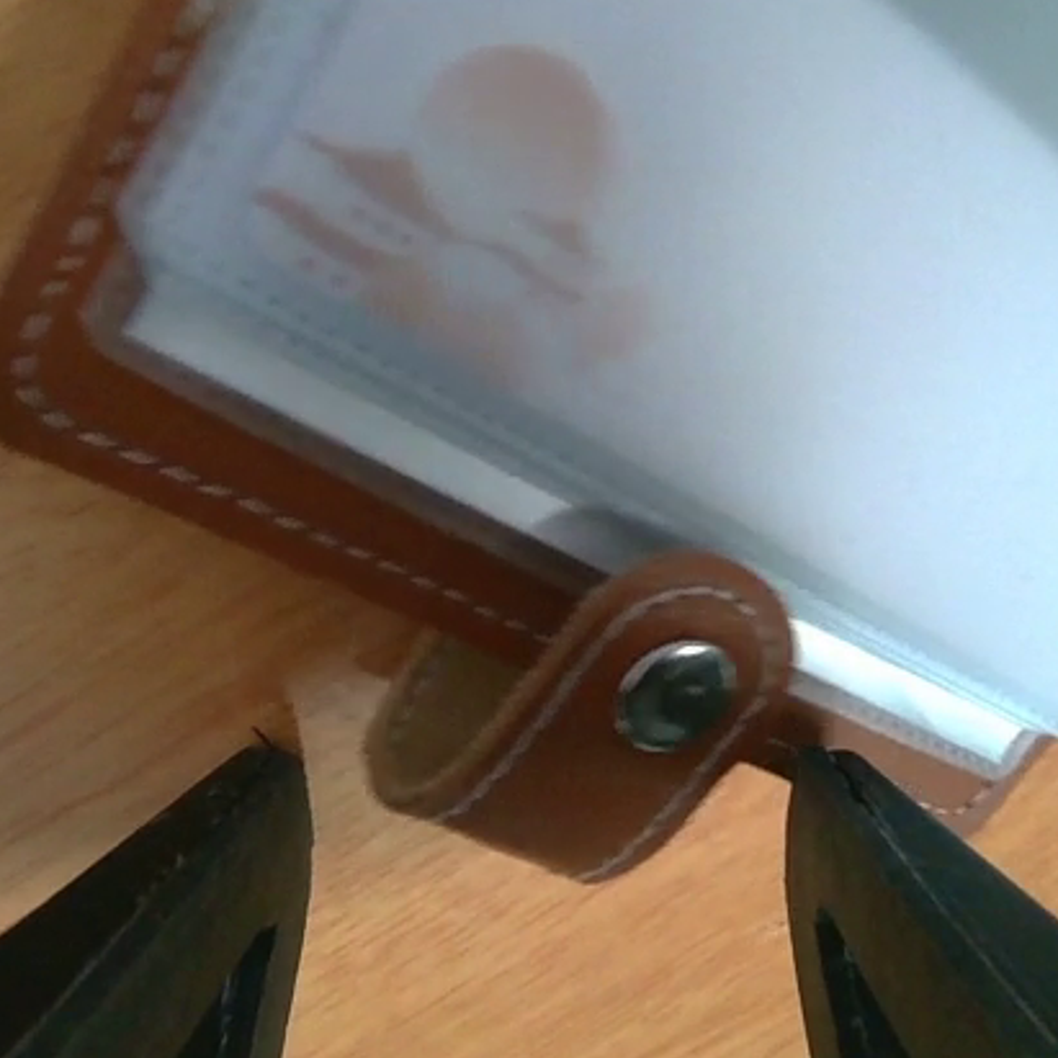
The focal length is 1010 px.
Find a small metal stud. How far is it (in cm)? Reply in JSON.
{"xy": [680, 688], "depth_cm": 7.4}
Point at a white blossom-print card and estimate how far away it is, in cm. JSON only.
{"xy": [559, 145], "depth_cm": 6.5}
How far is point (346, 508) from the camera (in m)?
0.071
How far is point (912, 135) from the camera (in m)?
0.070
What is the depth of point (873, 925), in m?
0.079
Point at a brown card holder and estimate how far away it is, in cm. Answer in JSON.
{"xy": [513, 608], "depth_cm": 7.7}
